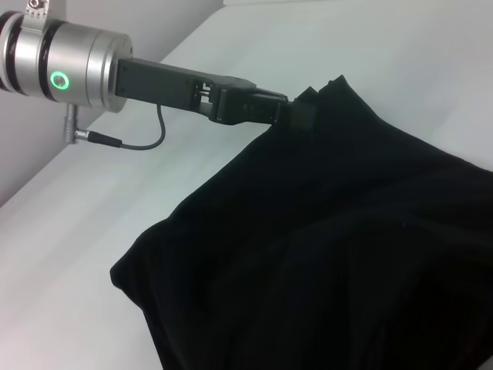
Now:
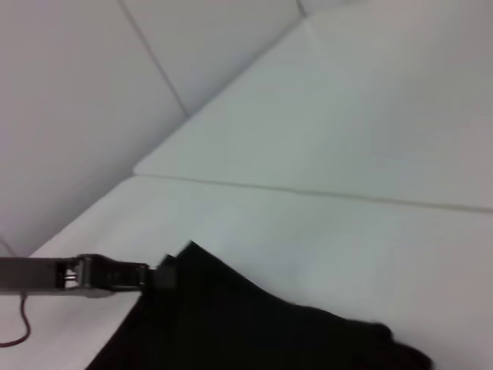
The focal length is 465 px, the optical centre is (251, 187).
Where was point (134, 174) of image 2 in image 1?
[224, 5]
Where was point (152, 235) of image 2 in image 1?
[246, 58]
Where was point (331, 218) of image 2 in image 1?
[439, 18]
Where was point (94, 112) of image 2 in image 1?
out of view
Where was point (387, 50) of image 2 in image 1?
out of view
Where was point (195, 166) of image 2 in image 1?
out of view
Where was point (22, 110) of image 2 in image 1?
out of view
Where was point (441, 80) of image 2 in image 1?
out of view
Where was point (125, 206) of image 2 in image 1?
[218, 37]
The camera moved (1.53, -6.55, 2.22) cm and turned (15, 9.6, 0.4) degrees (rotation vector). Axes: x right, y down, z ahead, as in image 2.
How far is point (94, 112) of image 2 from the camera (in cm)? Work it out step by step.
Same point in image 1: out of view, so can't triangulate
Estimated depth ≈ 79.8 cm
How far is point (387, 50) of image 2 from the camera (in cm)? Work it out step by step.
Same point in image 1: out of view, so can't triangulate
Estimated depth ≈ 72.6 cm
